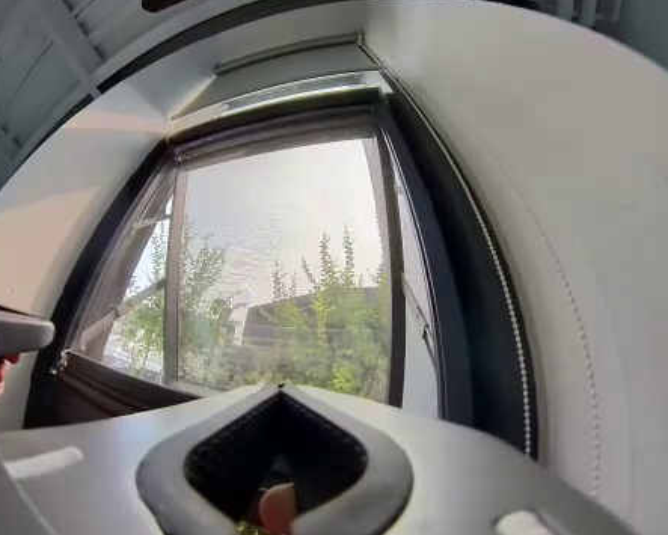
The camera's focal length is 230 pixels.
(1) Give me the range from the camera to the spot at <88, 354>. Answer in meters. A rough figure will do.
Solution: 0.32 m.
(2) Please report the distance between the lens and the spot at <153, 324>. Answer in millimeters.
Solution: 542 mm.
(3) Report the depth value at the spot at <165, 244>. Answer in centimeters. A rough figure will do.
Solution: 60 cm.
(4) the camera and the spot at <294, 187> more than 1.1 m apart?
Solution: No.
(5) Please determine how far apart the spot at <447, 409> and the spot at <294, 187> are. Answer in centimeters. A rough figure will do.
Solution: 62 cm.
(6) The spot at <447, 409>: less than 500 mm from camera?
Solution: Yes.
